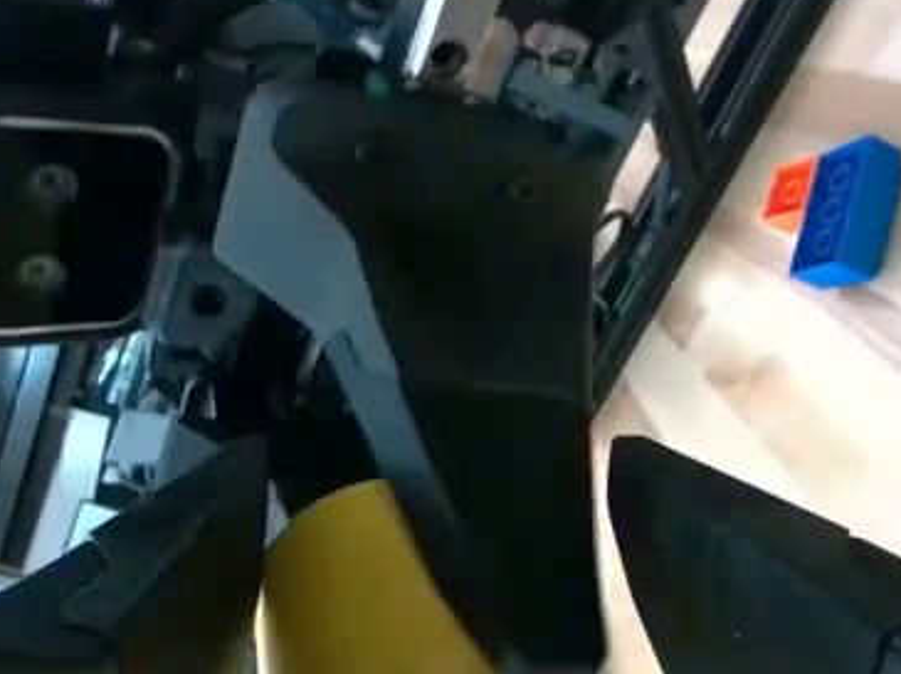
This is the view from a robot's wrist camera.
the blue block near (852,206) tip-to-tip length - 6.9 centimeters.
